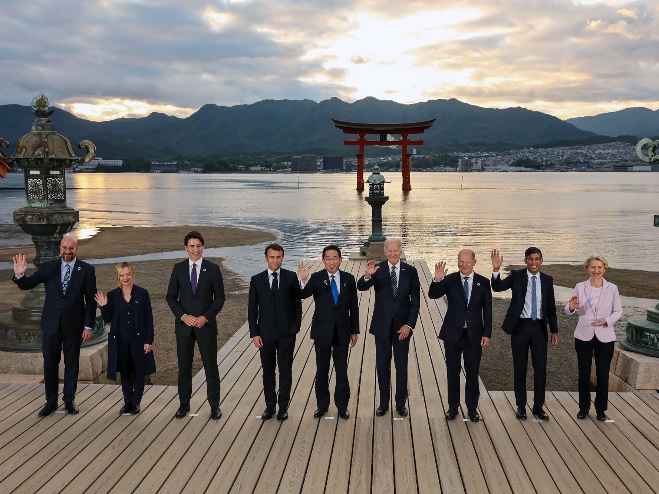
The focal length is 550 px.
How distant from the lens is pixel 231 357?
723cm

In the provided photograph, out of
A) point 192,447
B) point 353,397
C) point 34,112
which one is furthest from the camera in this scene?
point 34,112

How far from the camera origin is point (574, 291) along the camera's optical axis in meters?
5.19

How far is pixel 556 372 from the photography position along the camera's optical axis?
8840 millimetres

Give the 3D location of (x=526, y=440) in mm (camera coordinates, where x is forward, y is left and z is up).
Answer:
(4676, -1687, -1658)

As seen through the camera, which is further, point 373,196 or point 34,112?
point 373,196

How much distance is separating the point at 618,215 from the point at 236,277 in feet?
135

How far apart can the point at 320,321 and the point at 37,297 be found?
3.88 meters

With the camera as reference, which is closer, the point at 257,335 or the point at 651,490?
the point at 651,490

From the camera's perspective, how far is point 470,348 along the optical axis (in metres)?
5.03

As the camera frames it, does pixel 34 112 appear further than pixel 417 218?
No

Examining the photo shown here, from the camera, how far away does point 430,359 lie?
703 centimetres

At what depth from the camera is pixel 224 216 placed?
48280 millimetres

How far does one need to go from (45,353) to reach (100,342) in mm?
1590

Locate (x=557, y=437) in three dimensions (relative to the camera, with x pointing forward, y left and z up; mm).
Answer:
(4730, -1982, -1659)

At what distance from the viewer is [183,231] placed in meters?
33.8

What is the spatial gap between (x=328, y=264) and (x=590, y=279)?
2430 mm

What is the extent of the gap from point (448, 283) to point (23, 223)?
5111mm

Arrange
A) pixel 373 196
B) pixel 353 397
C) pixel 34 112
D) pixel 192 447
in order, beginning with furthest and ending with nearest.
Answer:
pixel 373 196, pixel 34 112, pixel 353 397, pixel 192 447

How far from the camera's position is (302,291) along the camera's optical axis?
5.15m

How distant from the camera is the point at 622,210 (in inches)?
2091

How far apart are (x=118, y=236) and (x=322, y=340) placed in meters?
28.7

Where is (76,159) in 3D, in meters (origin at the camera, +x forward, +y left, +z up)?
(7.10, 3.24, 1.12)
